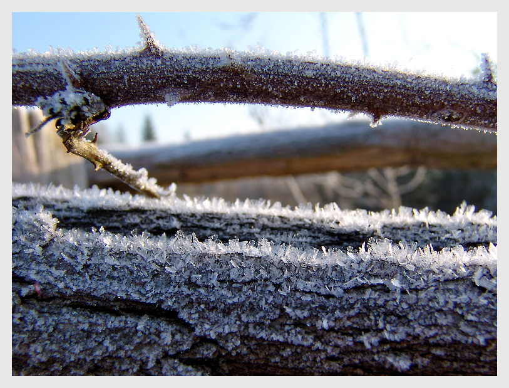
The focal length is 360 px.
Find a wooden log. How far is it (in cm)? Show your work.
Pixel: (245, 289)
Edges: (12, 282), (493, 301)
Size in the image = √((493 - 12)² + (301 - 282)²) = 481 px
Physical size ≈ 10.5 cm
Depth = focal length · physical size / size in the image = 360 · 10.5 / 481 = 7.9 cm
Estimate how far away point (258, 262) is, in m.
0.081
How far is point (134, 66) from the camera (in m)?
0.083
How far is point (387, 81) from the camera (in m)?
0.085
